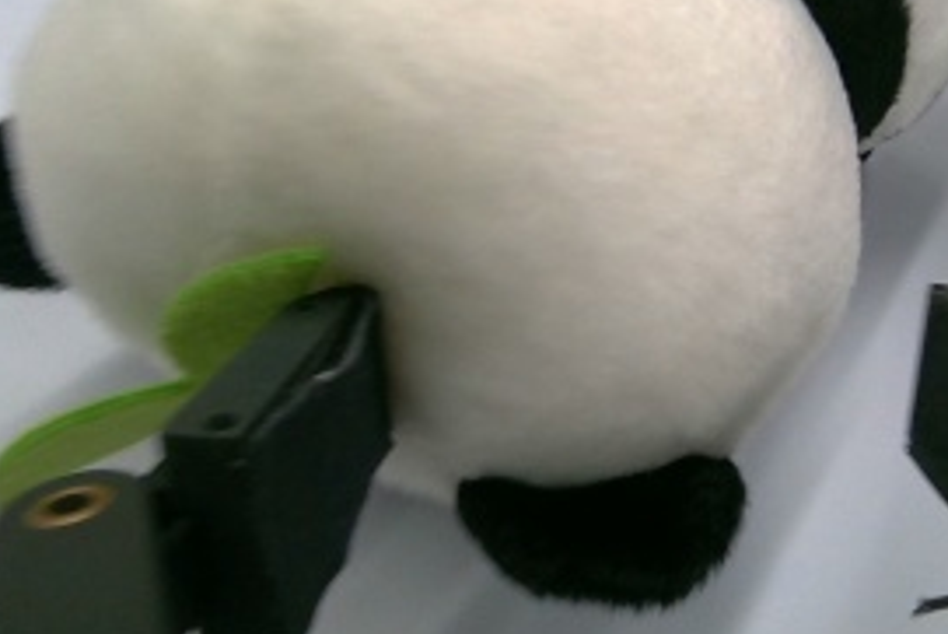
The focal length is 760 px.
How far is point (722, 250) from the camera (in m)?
0.11
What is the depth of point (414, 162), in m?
0.09
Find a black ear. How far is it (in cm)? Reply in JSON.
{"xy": [603, 562], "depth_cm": 11.0}
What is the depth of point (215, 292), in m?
0.09
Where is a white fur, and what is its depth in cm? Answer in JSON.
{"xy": [474, 75], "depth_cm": 9.4}
